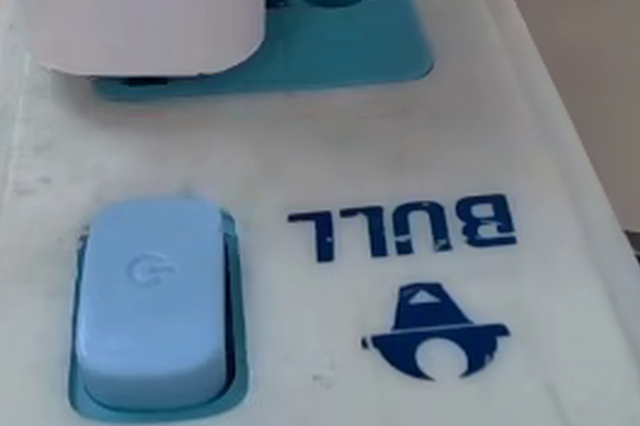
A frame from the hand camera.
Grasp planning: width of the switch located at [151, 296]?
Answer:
1.1 centimetres.
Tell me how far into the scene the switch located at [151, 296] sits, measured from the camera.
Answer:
7.0 centimetres.
